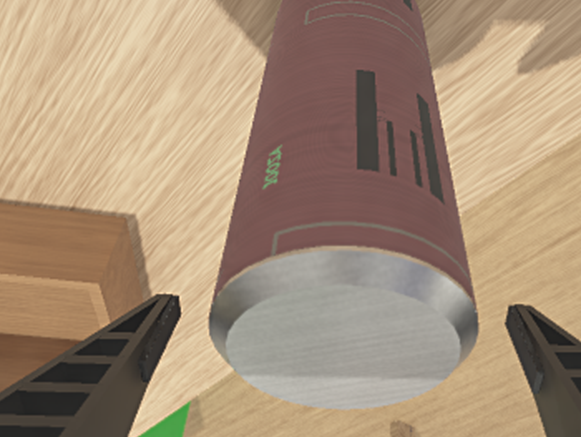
1. Depth to the can located at x=346, y=208, please. Report lengths in cm. Digits only.
9.2
2. what is distance between the can located at x=346, y=208 and the surface at x=146, y=241
Report lengths in cm. Digits only.
21.2
3. Let me know the depth of the surface at x=5, y=261. Report lengths in cm. Digits only.
25.1
4. Let me know the depth of the surface at x=40, y=206. Report lengths in cm. Digits only.
27.5
5. Give the depth of the surface at x=246, y=436 relative to the camera. Report lengths in cm. Digits only.
228.5
6. Is the surface at x=555, y=10 nearer the camera than the surface at x=284, y=115, or is it the reverse?
surface at x=284, y=115
7. Checking: how far is the surface at x=146, y=241 from my camera right now (cm)? Digits only.
28.7
